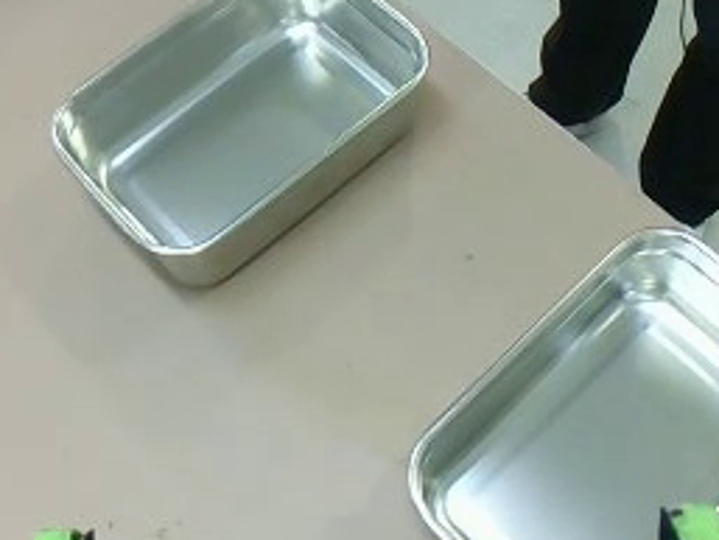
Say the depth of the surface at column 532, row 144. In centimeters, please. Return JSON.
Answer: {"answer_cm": 55.2}
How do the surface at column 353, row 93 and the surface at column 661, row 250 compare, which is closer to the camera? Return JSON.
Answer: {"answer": "surface at column 661, row 250"}
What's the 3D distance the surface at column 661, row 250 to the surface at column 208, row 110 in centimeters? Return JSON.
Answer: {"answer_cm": 26.9}
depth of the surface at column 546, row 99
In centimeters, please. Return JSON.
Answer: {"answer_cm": 156.6}
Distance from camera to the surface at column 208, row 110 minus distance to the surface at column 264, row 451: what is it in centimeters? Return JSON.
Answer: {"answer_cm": 9.2}
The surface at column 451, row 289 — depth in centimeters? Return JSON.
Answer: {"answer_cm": 51.6}
